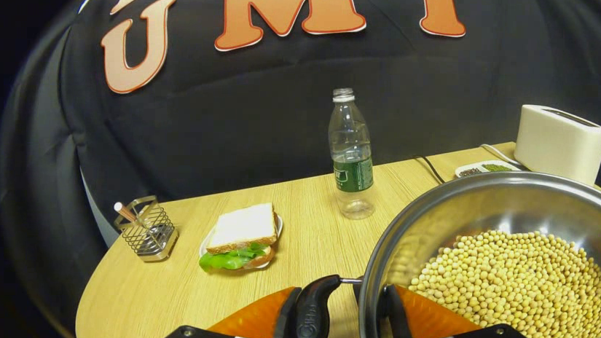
Relative to the camera, point (204, 100) sits at a depth of 56.9 cm.
From the camera's viewpoint, the farther of point (312, 239) and point (164, 168) is point (164, 168).
In this photo, of point (468, 223) and point (197, 292), the more distant one is point (197, 292).
From where the picture was taken, point (241, 234) is about 30.5 cm away.
Looking through the camera, point (159, 275) is about 30.5 cm away.
Measured point to point, point (241, 234) and point (312, 239) are 10.6 cm apart.
